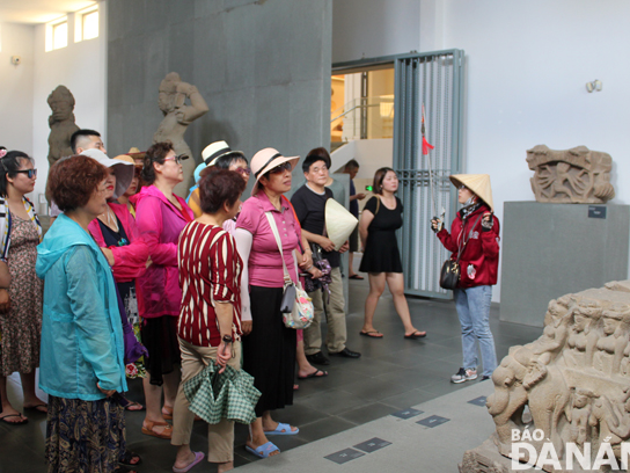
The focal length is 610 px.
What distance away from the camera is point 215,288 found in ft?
9.13

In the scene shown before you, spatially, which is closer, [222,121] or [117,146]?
[222,121]

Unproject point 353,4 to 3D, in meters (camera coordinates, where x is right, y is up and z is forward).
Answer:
(0.59, 3.54, 9.31)

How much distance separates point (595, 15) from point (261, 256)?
5.47 m

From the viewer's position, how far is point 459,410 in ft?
11.9

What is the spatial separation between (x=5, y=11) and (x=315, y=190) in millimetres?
11265

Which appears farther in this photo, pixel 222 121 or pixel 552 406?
pixel 222 121

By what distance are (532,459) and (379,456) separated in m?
0.77

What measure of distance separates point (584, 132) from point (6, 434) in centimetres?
627

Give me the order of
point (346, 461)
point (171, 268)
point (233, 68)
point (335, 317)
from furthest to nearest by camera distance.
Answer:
point (233, 68)
point (335, 317)
point (171, 268)
point (346, 461)

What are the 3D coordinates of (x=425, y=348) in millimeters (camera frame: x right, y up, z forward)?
(1021, -1031, 5661)

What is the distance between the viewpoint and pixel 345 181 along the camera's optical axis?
6318 millimetres

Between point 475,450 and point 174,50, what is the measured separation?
782 cm

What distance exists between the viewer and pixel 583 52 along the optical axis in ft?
22.6

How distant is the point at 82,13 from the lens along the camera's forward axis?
1290 centimetres

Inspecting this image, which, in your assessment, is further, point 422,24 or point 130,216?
point 422,24

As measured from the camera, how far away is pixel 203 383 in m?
2.87

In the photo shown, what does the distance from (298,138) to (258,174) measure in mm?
3554

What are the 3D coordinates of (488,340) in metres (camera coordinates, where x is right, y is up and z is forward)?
(1.26, -0.76, 4.47)

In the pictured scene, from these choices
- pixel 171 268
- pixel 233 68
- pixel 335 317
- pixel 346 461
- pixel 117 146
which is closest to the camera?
pixel 346 461

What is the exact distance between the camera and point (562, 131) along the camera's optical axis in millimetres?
7059

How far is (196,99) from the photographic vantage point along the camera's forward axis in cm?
780

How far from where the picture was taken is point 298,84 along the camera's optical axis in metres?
6.99
